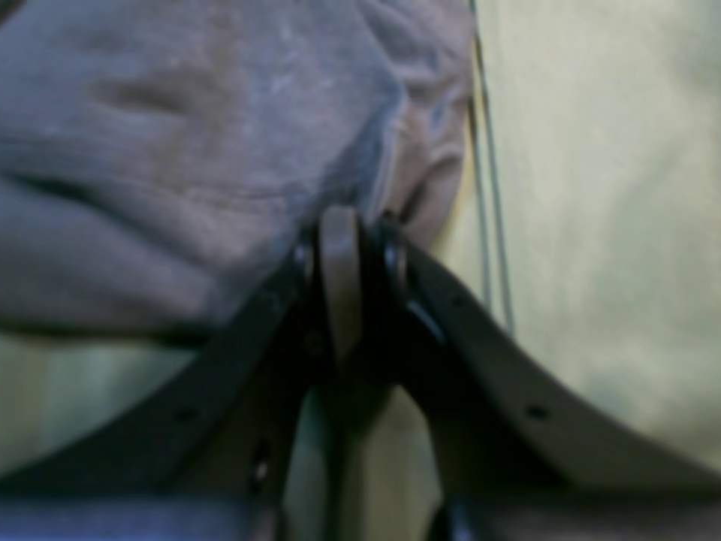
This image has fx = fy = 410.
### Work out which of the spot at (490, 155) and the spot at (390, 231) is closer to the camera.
The spot at (390, 231)

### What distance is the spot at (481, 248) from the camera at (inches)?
5 inches

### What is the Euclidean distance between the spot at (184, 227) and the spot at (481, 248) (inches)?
3 inches

